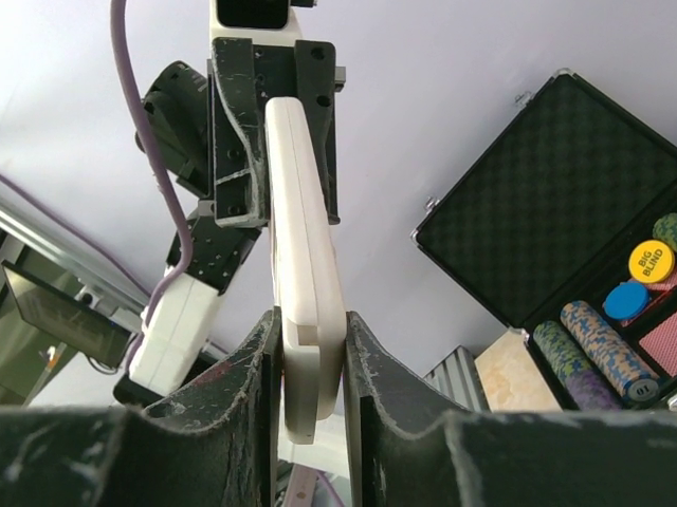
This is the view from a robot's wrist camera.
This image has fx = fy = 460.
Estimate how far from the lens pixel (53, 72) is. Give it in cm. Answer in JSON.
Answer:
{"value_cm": 67.7}
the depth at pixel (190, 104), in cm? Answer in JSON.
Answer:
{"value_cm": 31.6}
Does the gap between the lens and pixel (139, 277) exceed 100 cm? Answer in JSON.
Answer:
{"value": false}
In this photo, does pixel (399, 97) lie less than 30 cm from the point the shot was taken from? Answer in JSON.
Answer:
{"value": false}
